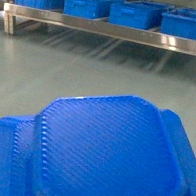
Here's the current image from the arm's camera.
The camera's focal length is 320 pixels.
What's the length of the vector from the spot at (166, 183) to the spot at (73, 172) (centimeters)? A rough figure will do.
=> I'd say 2 centimeters.
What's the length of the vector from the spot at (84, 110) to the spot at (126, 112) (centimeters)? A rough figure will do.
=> I'd say 1 centimeter.
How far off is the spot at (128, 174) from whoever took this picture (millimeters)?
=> Somewhere near 66 millimeters.
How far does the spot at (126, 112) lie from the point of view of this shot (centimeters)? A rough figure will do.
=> The camera is 8 centimeters from the spot at (126, 112).
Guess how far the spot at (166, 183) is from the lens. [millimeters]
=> About 66 millimeters.
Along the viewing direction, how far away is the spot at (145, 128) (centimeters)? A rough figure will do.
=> Close to 7 centimeters.
